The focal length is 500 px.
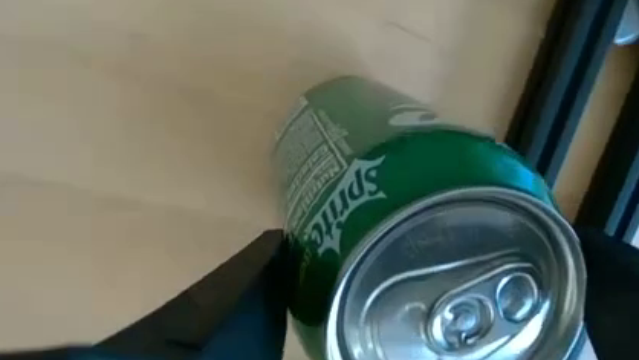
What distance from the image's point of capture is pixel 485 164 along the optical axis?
0.320 ft

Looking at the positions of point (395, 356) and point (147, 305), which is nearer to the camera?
point (395, 356)

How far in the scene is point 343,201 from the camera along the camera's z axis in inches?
4.03

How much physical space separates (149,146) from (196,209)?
30 mm

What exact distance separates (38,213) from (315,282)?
0.145m

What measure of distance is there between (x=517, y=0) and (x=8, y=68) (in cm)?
19.2

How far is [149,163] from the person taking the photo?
0.653 ft

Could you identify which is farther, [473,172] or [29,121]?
[29,121]

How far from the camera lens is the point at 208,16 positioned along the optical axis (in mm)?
186

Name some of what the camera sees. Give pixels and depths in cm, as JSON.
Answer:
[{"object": "green Sprite can", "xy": [356, 189], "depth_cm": 10.2}]

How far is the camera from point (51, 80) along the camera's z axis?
0.612ft

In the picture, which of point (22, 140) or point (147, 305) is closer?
point (22, 140)

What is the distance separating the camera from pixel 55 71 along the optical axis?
7.32 inches

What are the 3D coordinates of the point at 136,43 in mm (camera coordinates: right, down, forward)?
(-64, -49, 186)

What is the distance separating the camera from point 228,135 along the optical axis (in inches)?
7.86

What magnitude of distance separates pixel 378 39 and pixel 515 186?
0.381ft

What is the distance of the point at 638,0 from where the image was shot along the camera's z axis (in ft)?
0.616

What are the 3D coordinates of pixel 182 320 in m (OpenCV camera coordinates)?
(-0.018, 0.019, 0.071)
